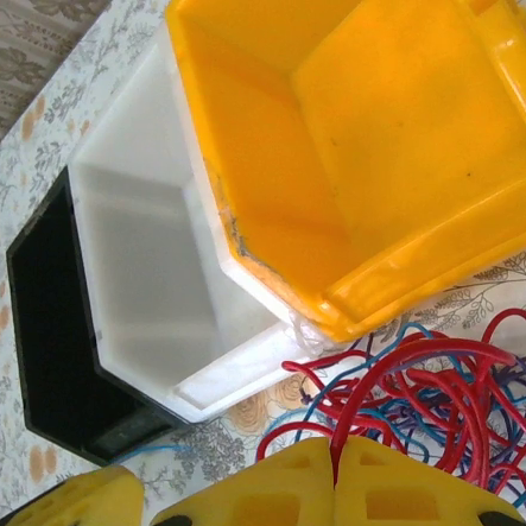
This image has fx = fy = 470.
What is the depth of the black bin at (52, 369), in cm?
35.1
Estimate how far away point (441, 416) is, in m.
0.190
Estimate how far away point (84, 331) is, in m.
0.362
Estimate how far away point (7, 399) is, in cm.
56.6
